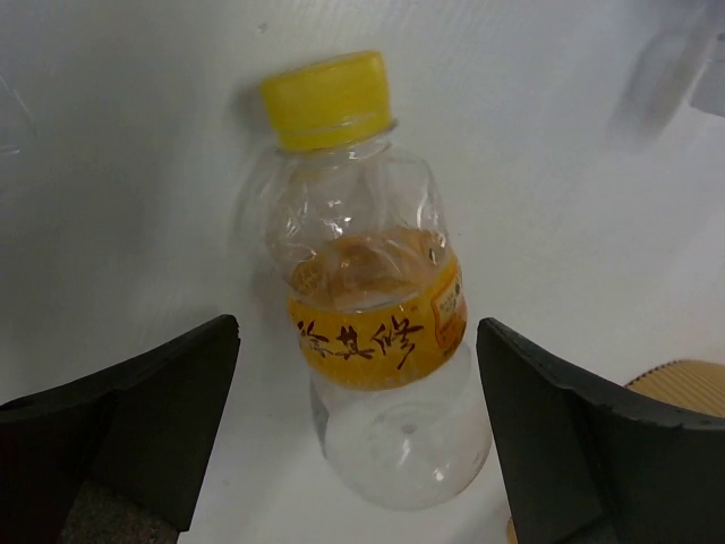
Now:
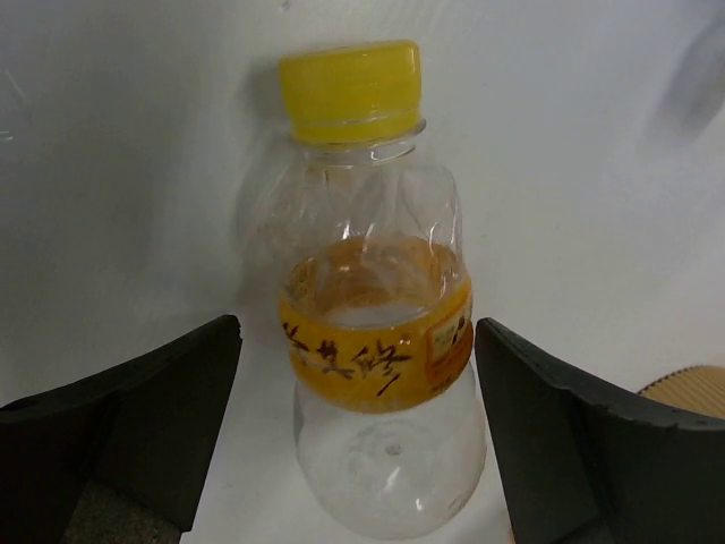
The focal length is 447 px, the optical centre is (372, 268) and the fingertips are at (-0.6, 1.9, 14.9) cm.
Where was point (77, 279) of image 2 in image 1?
[79, 283]
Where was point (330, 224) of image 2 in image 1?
[322, 222]
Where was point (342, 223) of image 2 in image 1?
[333, 220]
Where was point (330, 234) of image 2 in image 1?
[323, 230]
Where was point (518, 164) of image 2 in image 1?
[490, 160]
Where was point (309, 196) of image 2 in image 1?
[301, 199]
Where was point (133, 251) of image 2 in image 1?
[133, 257]
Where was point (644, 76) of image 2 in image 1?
[602, 78]
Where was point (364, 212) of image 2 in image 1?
[352, 207]
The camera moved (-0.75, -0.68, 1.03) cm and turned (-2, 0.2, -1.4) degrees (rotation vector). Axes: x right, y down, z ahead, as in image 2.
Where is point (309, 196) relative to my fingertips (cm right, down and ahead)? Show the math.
Same point in image 1: (301, 199)
Lens distortion: small
Without the rotation = (301, 199) rotated by (2, -0.2, 1.4) degrees = (301, 181)
Parallax in y = 181 - 196 = -15 px
Pixels from centre = 181 - 268 = -87 px
Depth = (focal length · move down - pixels from centre · move ahead) / parallax = (447 · (-0.68) - (-87) · 1.03) / (-15) = (-303.96 - (-89.61)) / (-15) = -214.35 / (-15) = 14.3 cm
Right of the camera = (x - centre x) · depth / focal length = (309 - 372) · 14.3 / 447 = -2.0 cm
Down from the camera = (y - centre y) · depth / focal length = (196 - 268) · 14.3 / 447 = -2.3 cm
From the fingertips = (right, down, depth) - fingertips = (-2.0, -2.3, 14.3) - (-0.6, 1.9, 14.9) = (-1.4, -4.2, -0.6) cm
Between the fingers? no
